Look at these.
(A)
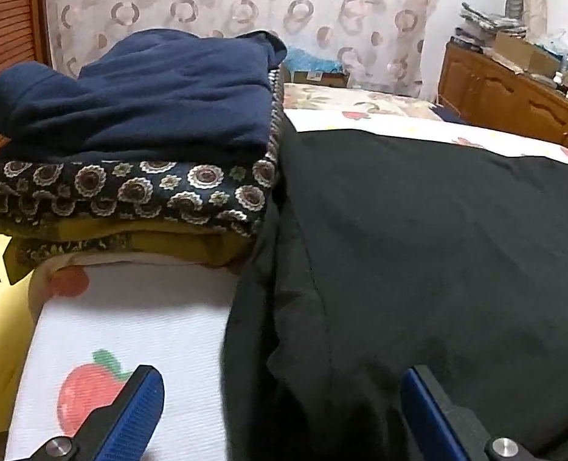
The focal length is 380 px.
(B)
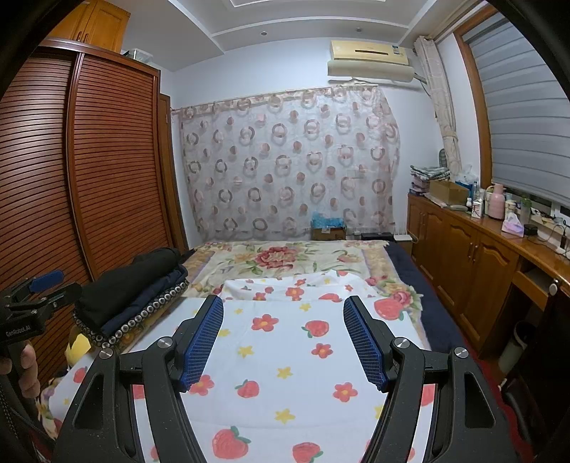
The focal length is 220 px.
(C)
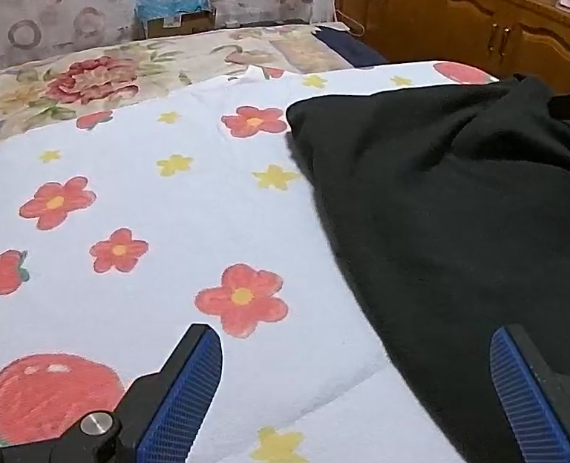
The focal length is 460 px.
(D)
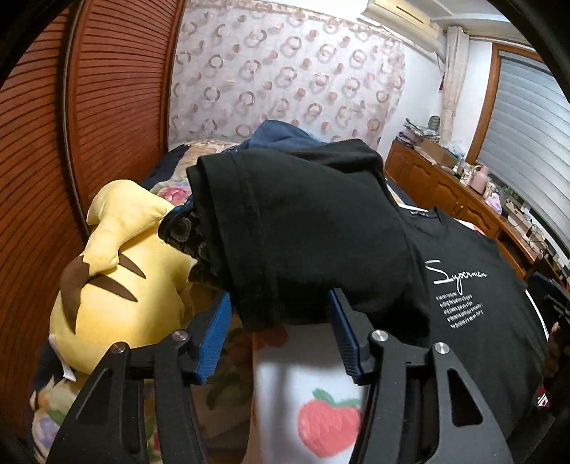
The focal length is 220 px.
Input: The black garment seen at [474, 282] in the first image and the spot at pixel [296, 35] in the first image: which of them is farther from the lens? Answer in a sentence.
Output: Looking at the black garment seen at [474, 282] in the first image and the spot at pixel [296, 35] in the first image, the one further back is the spot at pixel [296, 35] in the first image.
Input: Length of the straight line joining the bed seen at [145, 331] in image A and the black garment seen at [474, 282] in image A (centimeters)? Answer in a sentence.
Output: Between the bed seen at [145, 331] in image A and the black garment seen at [474, 282] in image A, the distance is 17.0 cm.
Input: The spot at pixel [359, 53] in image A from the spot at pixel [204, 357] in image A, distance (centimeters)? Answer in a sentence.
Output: The actual distance between the spot at pixel [359, 53] in image A and the spot at pixel [204, 357] in image A is close to 228.8 cm.
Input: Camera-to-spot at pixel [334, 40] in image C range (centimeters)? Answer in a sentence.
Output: Along the camera's viewing axis, the spot at pixel [334, 40] in image C is 139.1 cm out.
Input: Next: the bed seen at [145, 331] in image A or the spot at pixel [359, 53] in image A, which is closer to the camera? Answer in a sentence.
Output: Measured from the camera, the closer of the bed seen at [145, 331] in image A and the spot at pixel [359, 53] in image A is the bed seen at [145, 331] in image A.
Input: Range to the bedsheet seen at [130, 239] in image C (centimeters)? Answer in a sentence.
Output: The bedsheet seen at [130, 239] in image C is at a depth of 27.8 cm.
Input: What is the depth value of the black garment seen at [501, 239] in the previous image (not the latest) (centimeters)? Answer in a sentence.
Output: From where the picture was taken, the black garment seen at [501, 239] in the previous image (not the latest) is about 26.2 cm away.
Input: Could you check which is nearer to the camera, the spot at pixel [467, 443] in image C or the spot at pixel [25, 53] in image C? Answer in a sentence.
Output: The nearer to the camera, of the spot at pixel [467, 443] in image C and the spot at pixel [25, 53] in image C, is the spot at pixel [467, 443] in image C.
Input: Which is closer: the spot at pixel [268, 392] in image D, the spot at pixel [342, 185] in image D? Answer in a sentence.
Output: Comparing how far the spot at pixel [268, 392] in image D and the spot at pixel [342, 185] in image D are from the camera, the nearer is the spot at pixel [268, 392] in image D.
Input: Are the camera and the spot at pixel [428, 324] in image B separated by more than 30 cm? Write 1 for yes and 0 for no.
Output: 1
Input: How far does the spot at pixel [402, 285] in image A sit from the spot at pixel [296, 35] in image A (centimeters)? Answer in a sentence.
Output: The actual distance between the spot at pixel [296, 35] in image A and the spot at pixel [402, 285] in image A is close to 216.3 cm.
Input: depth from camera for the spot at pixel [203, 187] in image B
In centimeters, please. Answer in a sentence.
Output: The picture puts the spot at pixel [203, 187] in image B at a depth of 226.0 cm.
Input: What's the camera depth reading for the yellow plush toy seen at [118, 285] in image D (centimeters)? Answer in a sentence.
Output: The yellow plush toy seen at [118, 285] in image D has a depth from the camera of 24.5 cm.
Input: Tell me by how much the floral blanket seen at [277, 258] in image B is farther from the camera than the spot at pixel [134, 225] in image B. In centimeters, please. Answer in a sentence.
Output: The additional distance from the camera to the floral blanket seen at [277, 258] in image B, beyond the spot at pixel [134, 225] in image B, is 35.7 cm.
